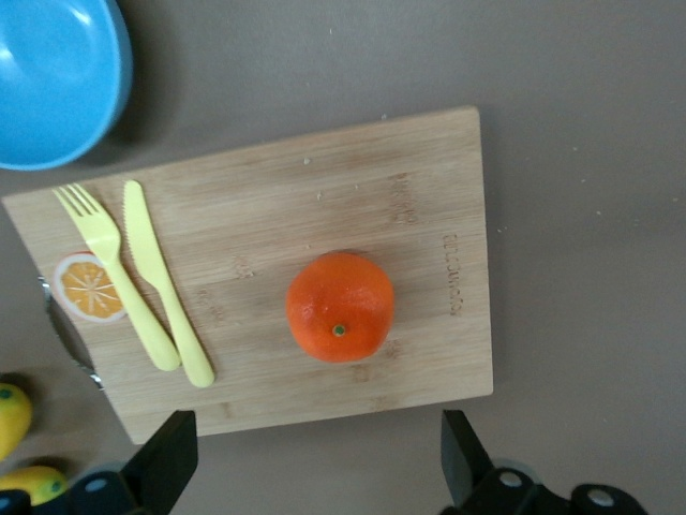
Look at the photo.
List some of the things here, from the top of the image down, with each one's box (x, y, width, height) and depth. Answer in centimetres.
- blue bowl: [0, 0, 133, 171]; 25.2 cm
- wooden cutting board: [3, 108, 489, 335]; 29.5 cm
- yellow plastic knife: [123, 180, 91, 207]; 29.5 cm
- yellow plastic fork: [53, 183, 127, 188]; 28.8 cm
- orange slice: [54, 252, 71, 71]; 30.7 cm
- orange tangerine: [285, 252, 109, 111]; 26.1 cm

